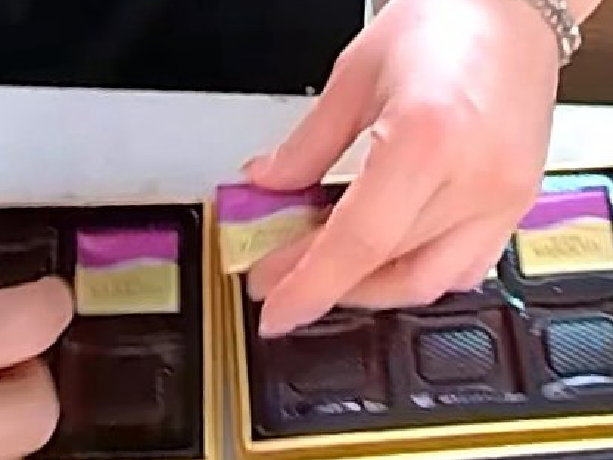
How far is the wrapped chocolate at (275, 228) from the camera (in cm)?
30.8
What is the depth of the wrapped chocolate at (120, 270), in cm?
33.5
